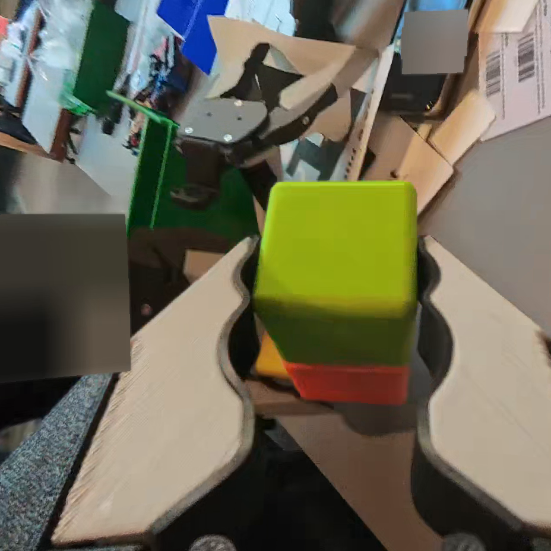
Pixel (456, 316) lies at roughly 9.7 centimeters from the camera.
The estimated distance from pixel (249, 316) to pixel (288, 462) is 31.2 centimeters.
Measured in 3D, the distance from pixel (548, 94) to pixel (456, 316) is 22.5 centimeters.
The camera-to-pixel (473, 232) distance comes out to 28.0 centimeters.
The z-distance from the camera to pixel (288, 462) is 38.2 centimeters.
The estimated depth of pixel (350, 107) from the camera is 40.0 centimeters.
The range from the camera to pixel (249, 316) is 10.6 centimeters.
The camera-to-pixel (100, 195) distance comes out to 466.6 centimeters.
